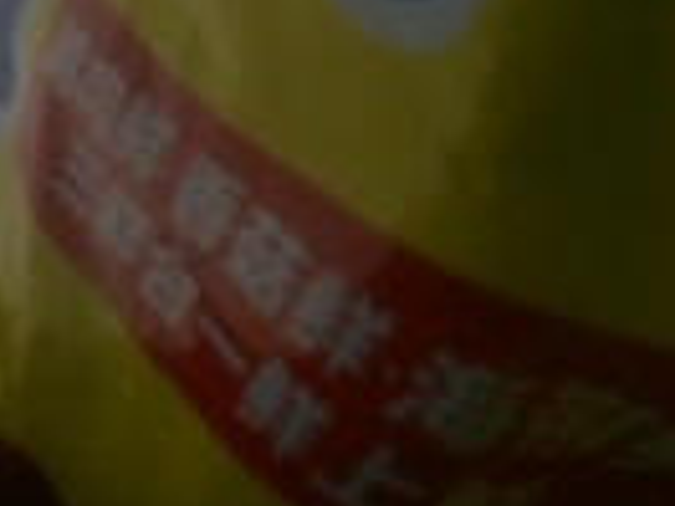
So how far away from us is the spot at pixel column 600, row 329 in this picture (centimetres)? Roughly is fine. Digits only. 5
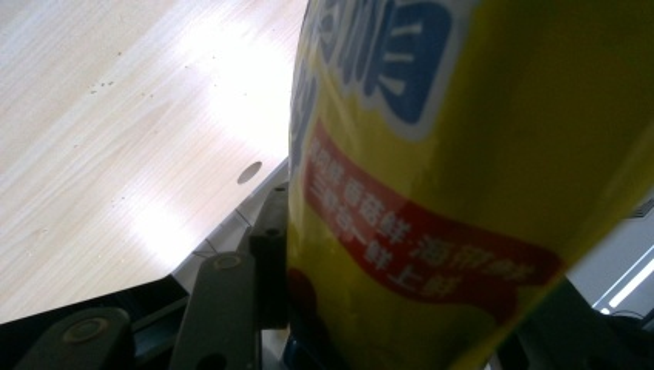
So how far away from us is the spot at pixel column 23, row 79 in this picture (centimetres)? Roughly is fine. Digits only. 18
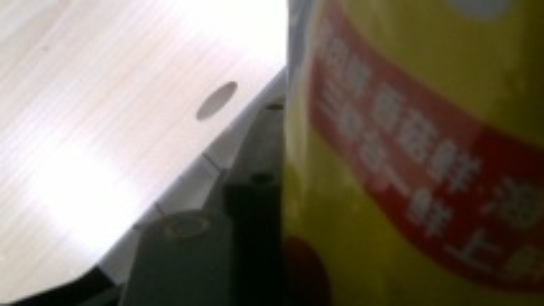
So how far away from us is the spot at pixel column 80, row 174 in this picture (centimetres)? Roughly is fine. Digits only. 47
